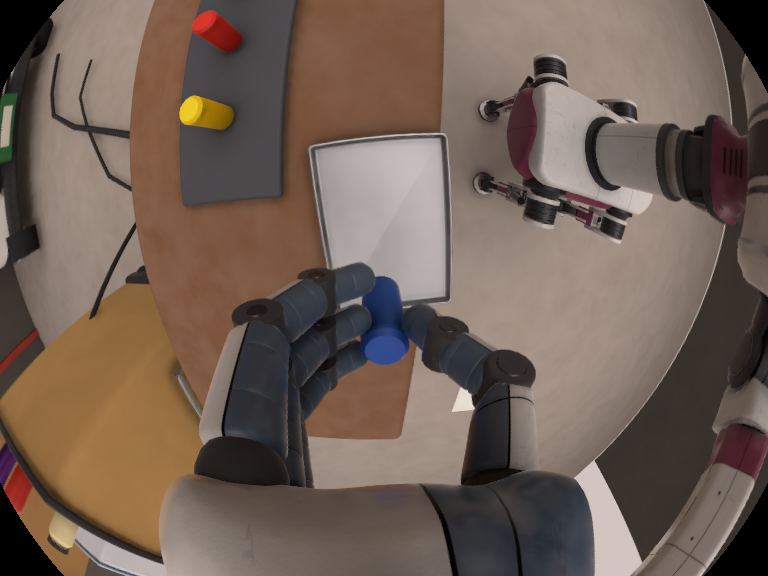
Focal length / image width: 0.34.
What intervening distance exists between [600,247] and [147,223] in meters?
1.81

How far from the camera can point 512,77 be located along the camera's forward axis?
0.76 metres

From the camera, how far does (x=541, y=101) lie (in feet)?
1.28

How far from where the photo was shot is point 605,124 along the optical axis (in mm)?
368

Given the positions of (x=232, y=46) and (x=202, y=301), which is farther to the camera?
(x=202, y=301)

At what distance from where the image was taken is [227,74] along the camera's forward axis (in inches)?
6.46

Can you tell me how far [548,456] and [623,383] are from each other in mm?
1298

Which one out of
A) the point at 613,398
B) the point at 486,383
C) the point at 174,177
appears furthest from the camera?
the point at 613,398

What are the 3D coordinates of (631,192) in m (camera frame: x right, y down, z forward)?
(0.703, -0.271, 0.461)

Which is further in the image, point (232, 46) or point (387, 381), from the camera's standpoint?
point (387, 381)

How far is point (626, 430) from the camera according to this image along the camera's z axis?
2.47 metres

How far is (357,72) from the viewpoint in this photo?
187mm

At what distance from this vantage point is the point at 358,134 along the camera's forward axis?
0.708ft

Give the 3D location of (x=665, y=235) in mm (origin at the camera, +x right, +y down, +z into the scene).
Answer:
(2125, -396, 1092)

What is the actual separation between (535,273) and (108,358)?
1769 mm

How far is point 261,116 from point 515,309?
138.5 centimetres

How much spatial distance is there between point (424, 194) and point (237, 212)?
0.20m

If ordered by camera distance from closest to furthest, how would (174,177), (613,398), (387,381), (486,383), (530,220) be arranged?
1. (486,383)
2. (174,177)
3. (387,381)
4. (530,220)
5. (613,398)

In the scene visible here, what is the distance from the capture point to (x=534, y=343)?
1.39 m

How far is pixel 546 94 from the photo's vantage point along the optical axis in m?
0.37

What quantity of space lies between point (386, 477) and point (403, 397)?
94.94 inches

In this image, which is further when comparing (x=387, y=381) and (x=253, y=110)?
(x=387, y=381)

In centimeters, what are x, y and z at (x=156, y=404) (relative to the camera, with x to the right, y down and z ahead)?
(-65.3, 33.4, 48.7)
